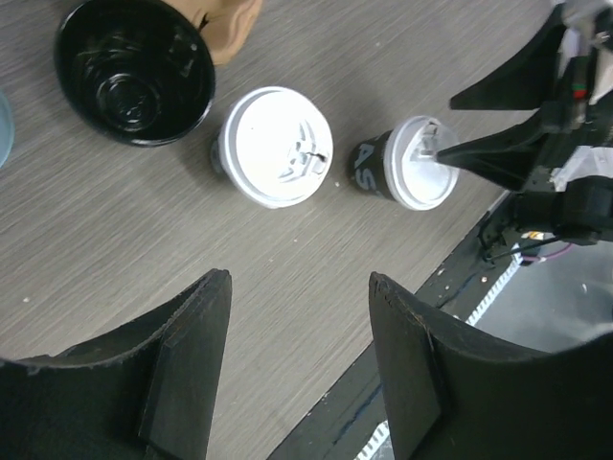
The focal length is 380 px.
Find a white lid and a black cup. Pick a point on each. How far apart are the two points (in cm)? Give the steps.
White lid: at (275, 138), depth: about 27.8 cm
Black cup: at (135, 67), depth: about 29.4 cm
Gap in the image plane: about 12.7 cm
Depth gap = 29.4 - 27.8 = 1.6 cm
Distance = sqrt(gap in the image plane^2 + depth gap^2) = sqrt(12.7^2 + 1.6^2) = 12.8 cm
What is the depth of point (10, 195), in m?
0.280
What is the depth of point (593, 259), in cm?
74.5
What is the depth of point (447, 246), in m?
0.528
